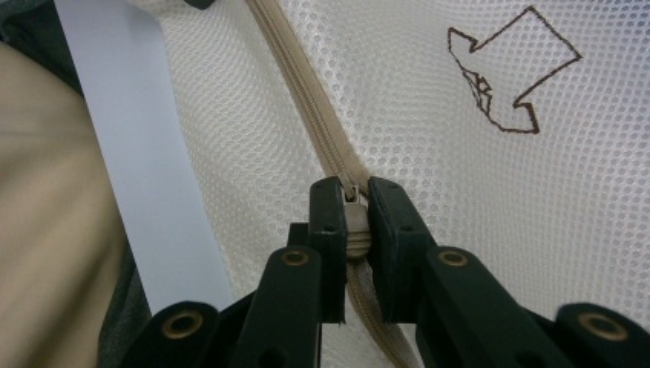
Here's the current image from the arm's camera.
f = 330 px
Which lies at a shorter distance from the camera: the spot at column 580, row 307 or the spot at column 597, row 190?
The spot at column 580, row 307.
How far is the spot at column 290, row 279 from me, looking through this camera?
Around 6.3 centimeters.
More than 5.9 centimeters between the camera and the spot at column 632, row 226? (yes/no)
Yes.
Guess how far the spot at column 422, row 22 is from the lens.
Around 17.6 centimeters.
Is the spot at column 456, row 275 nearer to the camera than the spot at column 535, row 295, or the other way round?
The spot at column 456, row 275.
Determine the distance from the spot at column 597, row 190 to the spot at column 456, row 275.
Around 13.5 centimeters.
